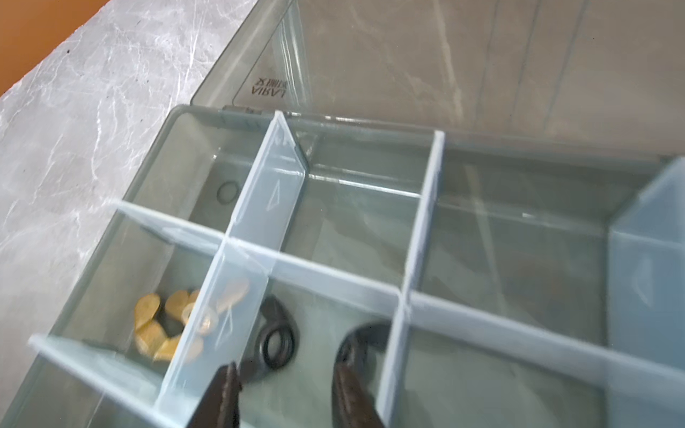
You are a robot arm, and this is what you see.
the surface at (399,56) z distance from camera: 0.243 metres
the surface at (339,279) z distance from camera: 0.138 metres
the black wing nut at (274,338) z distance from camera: 0.175 metres
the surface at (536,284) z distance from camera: 0.178 metres
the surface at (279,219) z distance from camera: 0.192 metres
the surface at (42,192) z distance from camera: 0.256 metres
